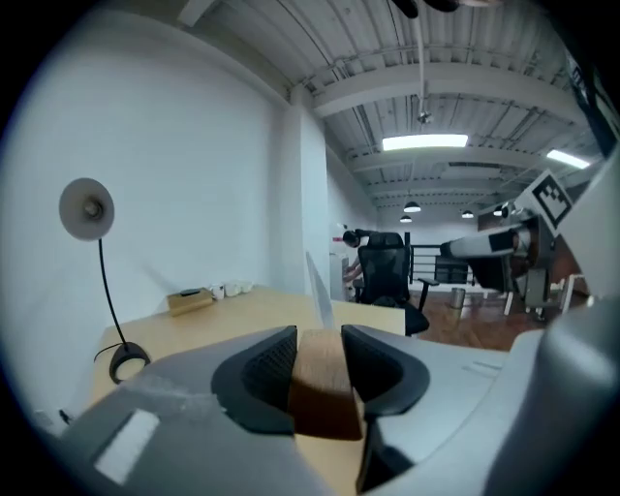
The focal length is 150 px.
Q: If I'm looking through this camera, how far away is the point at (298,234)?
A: 1.210 meters
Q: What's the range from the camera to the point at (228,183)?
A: 0.842 meters
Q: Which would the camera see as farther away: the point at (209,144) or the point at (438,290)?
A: the point at (438,290)
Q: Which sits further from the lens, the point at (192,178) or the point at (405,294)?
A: the point at (405,294)
